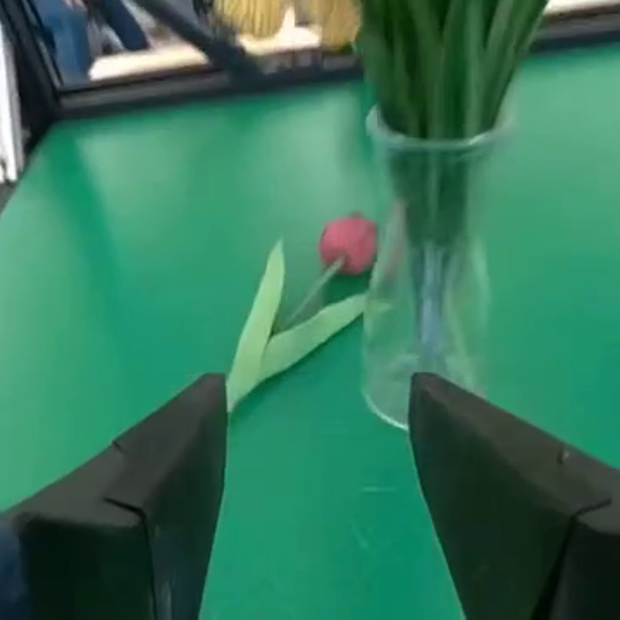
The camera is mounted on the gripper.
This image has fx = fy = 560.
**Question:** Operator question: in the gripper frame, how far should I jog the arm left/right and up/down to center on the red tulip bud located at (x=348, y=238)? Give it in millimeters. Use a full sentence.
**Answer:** Aligning the claw with the red tulip bud located at (x=348, y=238) in the gripper's frame takes 41 mm to the right and 24 mm down.

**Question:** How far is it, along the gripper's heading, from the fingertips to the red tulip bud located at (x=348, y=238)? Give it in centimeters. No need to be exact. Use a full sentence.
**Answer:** Along the tool axis, the red tulip bud located at (x=348, y=238) sits beyond the tool tip by 23 cm.

